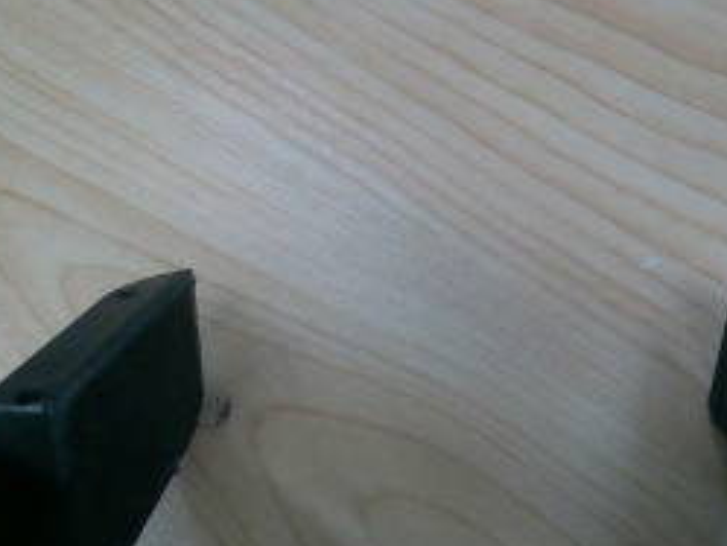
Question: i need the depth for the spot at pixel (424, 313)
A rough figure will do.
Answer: 11 cm

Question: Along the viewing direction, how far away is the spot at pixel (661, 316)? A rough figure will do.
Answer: 10 cm

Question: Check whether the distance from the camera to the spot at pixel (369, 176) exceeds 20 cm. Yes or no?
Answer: no

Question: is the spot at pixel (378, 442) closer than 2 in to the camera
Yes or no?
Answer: no

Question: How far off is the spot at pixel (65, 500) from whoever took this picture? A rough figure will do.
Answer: 6 cm

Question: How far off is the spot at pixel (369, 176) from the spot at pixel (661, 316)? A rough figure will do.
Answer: 6 cm

